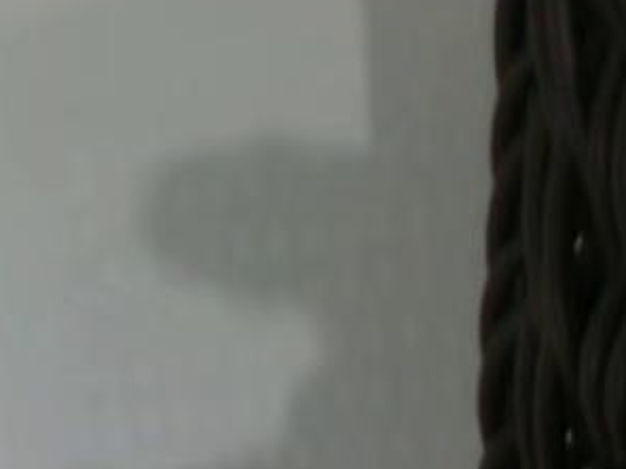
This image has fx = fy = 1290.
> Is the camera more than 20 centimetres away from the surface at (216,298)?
yes
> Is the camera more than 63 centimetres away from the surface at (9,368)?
no
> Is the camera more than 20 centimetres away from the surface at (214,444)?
yes
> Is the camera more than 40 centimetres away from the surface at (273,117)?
no
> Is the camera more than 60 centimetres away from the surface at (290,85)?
no
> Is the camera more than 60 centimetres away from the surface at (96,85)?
no
